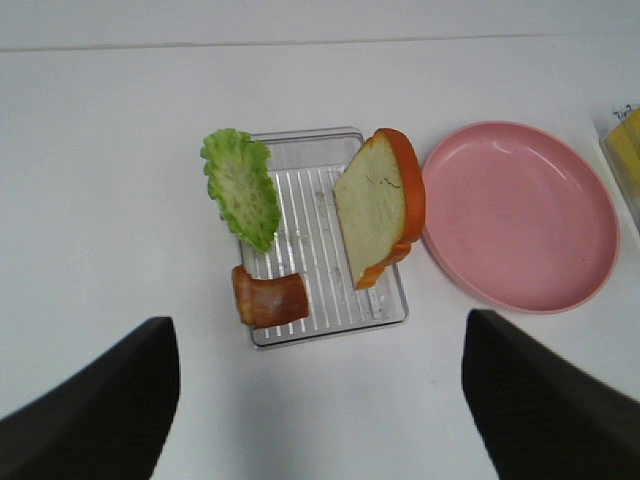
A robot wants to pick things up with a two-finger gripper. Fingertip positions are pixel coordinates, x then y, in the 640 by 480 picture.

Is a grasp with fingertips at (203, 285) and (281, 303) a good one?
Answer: Yes

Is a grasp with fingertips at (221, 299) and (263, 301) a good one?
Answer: Yes

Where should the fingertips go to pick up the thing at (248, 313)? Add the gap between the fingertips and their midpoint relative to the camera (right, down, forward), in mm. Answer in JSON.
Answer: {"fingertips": [[219, 303], [266, 298]], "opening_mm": 37, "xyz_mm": [-59, 65, 388]}

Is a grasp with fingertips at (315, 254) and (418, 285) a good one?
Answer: No

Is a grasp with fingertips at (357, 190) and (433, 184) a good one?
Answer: Yes

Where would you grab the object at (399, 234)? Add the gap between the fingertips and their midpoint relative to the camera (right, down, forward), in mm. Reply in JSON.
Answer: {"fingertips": [[346, 161], [441, 195]], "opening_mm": 80, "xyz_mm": [60, -32, 394]}

